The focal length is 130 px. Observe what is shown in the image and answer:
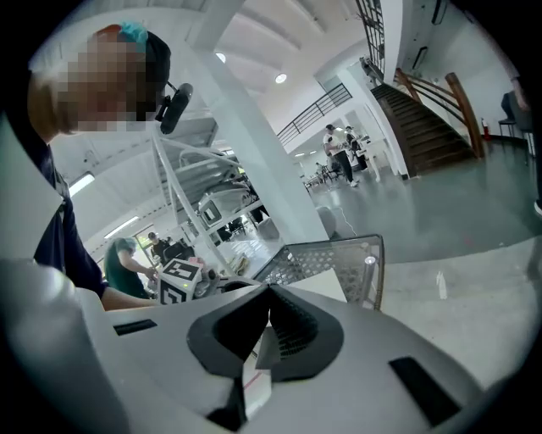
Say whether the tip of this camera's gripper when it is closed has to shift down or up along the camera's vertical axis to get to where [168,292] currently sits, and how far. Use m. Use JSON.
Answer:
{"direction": "down", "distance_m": 0.062}

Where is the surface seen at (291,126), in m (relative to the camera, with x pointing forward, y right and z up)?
(5.204, 0.984, 4.285)

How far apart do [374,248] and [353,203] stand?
1.79 m

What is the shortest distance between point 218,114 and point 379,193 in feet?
7.49

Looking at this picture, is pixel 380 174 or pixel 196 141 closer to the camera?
pixel 196 141

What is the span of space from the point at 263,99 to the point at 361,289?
690.6 cm

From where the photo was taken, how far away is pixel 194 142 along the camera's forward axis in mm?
1018

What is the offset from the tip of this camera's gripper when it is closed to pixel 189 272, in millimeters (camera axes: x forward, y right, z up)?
(84, -136, -43)

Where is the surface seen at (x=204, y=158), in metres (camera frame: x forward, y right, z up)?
(0.836, -0.493, 0.438)

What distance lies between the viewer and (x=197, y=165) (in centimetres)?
70.7

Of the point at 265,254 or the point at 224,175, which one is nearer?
the point at 265,254

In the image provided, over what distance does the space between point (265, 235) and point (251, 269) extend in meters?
0.47

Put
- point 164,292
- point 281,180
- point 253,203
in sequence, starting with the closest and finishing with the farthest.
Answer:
1. point 164,292
2. point 281,180
3. point 253,203

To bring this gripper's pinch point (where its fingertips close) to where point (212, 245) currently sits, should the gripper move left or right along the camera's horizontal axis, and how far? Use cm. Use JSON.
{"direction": "left", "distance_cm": 31.8}

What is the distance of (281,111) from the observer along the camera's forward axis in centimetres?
483.7

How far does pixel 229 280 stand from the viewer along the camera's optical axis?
242mm

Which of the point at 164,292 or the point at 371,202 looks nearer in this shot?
the point at 164,292

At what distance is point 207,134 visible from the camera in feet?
3.33

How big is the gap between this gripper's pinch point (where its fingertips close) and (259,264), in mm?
899

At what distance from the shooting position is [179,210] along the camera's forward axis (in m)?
1.25

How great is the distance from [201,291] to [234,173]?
1195 mm

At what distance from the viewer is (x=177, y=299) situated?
0.476 feet

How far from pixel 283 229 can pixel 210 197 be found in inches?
20.91

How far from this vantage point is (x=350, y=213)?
165.3 centimetres

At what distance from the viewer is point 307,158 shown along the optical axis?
5.68 metres

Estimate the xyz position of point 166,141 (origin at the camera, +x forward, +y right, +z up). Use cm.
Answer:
(56.2, -62.2, 45.7)

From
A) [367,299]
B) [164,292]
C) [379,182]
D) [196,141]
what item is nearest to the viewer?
[164,292]
